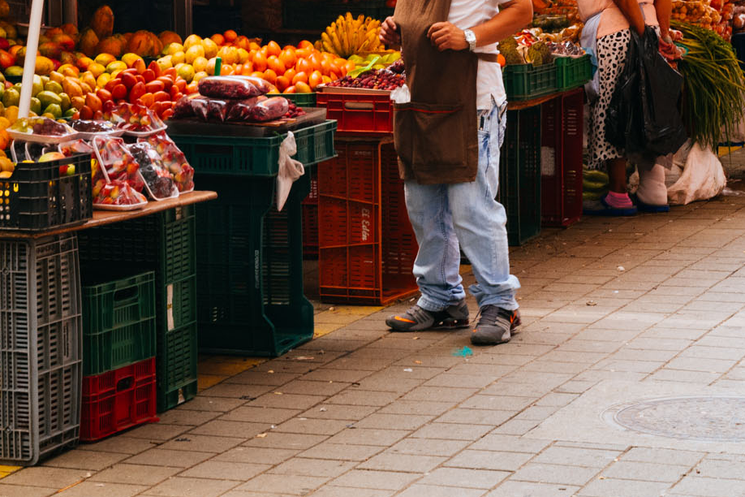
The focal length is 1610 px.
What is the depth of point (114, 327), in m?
5.973
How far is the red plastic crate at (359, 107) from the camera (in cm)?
808.6
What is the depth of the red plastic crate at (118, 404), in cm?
599.6
